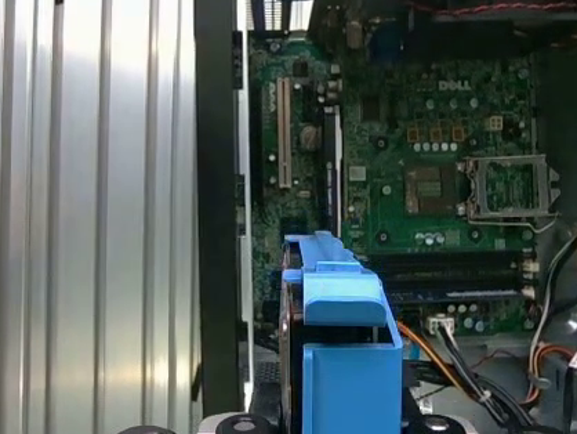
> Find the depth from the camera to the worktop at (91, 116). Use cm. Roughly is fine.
45 cm
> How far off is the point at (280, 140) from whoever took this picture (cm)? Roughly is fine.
42 cm
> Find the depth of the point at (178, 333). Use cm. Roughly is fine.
46 cm
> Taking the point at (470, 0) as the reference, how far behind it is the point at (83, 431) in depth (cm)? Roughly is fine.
17 cm
